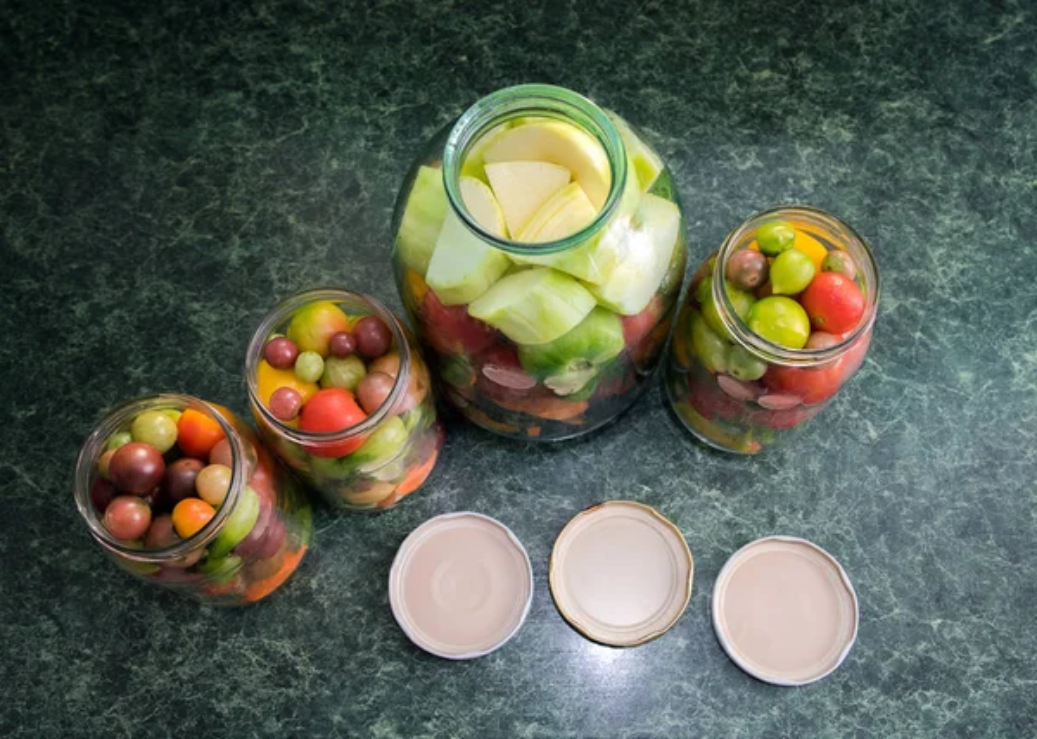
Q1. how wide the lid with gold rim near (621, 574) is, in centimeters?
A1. roughly 8.6 cm

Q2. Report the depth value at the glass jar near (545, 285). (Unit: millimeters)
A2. roughly 834 mm

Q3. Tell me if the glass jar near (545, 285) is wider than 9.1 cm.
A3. yes

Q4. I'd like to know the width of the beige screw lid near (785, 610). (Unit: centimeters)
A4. roughly 8.3 cm

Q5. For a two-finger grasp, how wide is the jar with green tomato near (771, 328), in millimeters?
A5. roughly 100 mm

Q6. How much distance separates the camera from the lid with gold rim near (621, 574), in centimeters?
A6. roughly 98.3 cm

